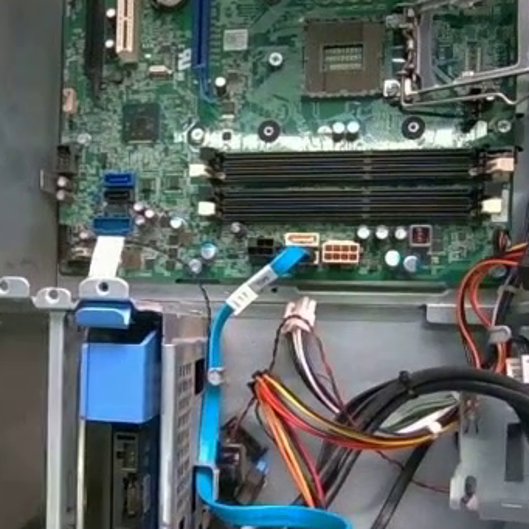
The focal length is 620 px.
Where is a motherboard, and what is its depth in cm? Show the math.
Pixel: (262, 101)
Edges: (62, 120), (515, 120)
Apparent size = 515 - 62 = 453 px
True size: about 24.3 cm
Distance = focal length * true size / apparent size = 620 * 24.3 / 453 = 33.3 cm
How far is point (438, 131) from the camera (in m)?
0.316
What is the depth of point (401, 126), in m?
0.319
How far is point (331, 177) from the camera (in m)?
0.321
